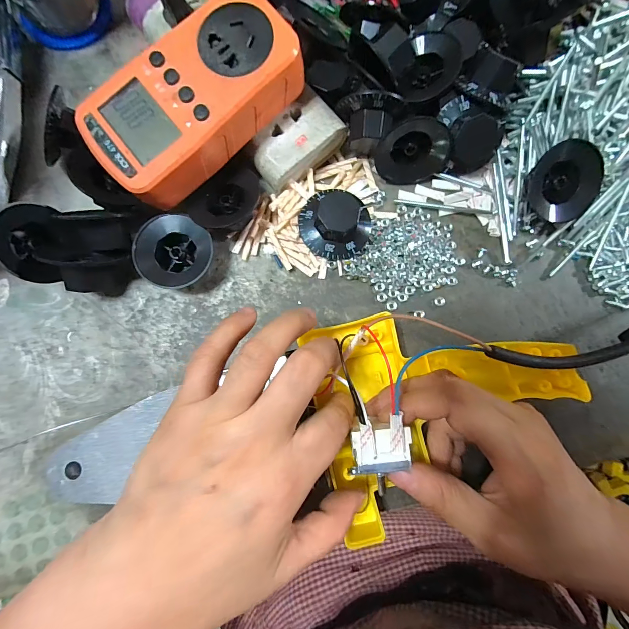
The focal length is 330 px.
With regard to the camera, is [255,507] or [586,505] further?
[586,505]

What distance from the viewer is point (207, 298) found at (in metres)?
0.23

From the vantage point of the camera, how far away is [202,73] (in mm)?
180

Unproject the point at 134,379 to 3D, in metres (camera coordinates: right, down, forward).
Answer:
(-0.120, 0.043, 0.217)

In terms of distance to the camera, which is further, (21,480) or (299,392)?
(21,480)

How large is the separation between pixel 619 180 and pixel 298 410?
269mm

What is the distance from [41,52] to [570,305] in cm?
43.3

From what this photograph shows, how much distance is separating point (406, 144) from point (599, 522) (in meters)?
0.23

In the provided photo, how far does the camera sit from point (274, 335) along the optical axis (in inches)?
5.72

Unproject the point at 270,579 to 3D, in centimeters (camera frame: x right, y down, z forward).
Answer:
(-1.9, 11.4, 14.0)

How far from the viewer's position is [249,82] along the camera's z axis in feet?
0.59

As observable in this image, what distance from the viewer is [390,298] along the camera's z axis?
0.23 metres

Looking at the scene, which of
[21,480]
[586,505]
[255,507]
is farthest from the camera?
[21,480]

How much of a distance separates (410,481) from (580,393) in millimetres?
110

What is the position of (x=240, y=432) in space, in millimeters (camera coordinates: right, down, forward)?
(-31, 49, 134)

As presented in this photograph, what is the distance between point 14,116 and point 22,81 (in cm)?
2.8

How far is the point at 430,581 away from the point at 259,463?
0.25 metres

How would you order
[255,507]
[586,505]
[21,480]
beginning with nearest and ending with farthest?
[255,507], [586,505], [21,480]

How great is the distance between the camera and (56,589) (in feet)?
0.42

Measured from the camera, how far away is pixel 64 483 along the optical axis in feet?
0.63

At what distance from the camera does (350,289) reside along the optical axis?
229 millimetres

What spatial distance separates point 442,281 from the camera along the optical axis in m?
0.23

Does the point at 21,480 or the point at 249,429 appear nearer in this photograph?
the point at 249,429
